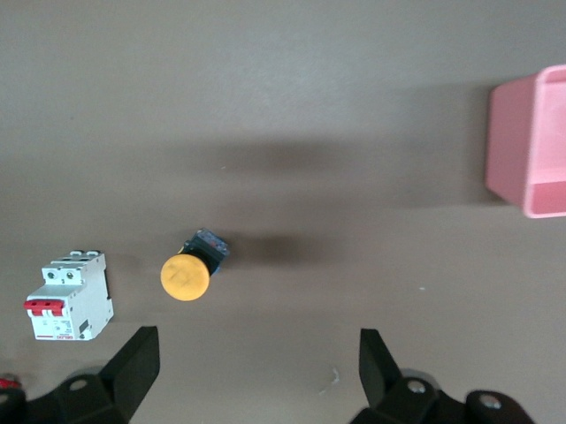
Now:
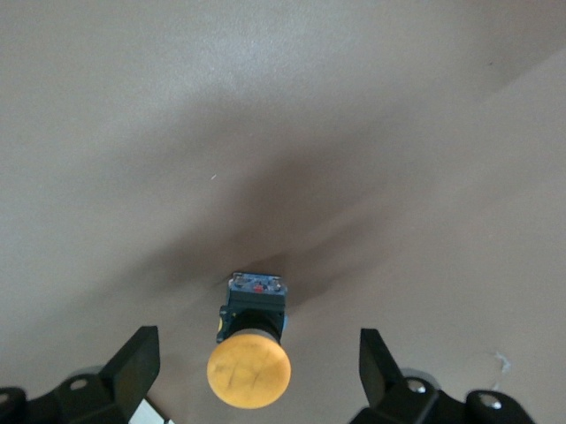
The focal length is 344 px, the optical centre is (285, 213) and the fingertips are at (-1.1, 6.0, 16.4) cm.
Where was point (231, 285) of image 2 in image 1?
[198, 233]
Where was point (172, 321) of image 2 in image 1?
[151, 236]
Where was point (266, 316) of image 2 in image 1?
[209, 259]
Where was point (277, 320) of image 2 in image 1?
[213, 265]
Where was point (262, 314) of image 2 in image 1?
[207, 256]
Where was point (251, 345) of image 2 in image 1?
[194, 263]
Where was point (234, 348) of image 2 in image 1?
[185, 260]
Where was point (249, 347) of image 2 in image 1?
[192, 263]
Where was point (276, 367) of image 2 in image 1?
[200, 281]
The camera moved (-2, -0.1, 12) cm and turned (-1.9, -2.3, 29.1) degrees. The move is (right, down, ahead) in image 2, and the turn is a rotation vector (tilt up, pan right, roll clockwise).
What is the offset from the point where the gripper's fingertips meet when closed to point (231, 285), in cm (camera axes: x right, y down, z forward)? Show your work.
Same point in image 1: (198, 233)
Lens distortion: small
With the camera's turn undone = (198, 233) rotated by (1.9, 2.3, -29.1) degrees = (230, 258)
Disparity in y = 258 - 285 = -27 px
Pixels from centre = 258 - 213 = 45 px
Depth = (focal length * move down - pixels from centre * move ahead) / disparity = (344 * (-0.1) - 45 * 12) / (-27) = (-34.4 - 540) / (-27) = -574.4 / (-27) = 21.3 cm
Right of the camera = (x - centre x) * depth / focal length = (231 - 285) * 21.3 / 344 = -3.3 cm
Down from the camera = (y - centre y) * depth / focal length = (285 - 213) * 21.3 / 344 = 4.5 cm
From the fingertips = (right, down, depth) - fingertips = (-3.3, 4.5, 21.3) - (-1.1, 6.0, 16.4) = (-2.2, -1.5, 4.9) cm
Between the fingers? no
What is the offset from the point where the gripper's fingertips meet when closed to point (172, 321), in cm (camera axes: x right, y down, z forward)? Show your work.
Same point in image 1: (151, 236)
Lens distortion: small
With the camera's turn undone = (151, 236) rotated by (1.9, 2.3, -29.1) degrees = (191, 283)
Disparity in y = 283 - 321 = -38 px
Pixels from centre = 283 - 213 = 70 px
Depth = (focal length * move down - pixels from centre * move ahead) / disparity = (344 * (-0.1) - 70 * 12) / (-38) = (-34.4 - 840) / (-38) = -874.4 / (-38) = 23.0 cm
Right of the camera = (x - centre x) * depth / focal length = (172 - 285) * 23.0 / 344 = -7.6 cm
Down from the camera = (y - centre y) * depth / focal length = (321 - 213) * 23.0 / 344 = 7.2 cm
From the fingertips = (right, down, depth) - fingertips = (-7.6, 7.2, 23.0) - (-1.1, 6.0, 16.4) = (-6.5, 1.2, 6.6) cm
Between the fingers? no
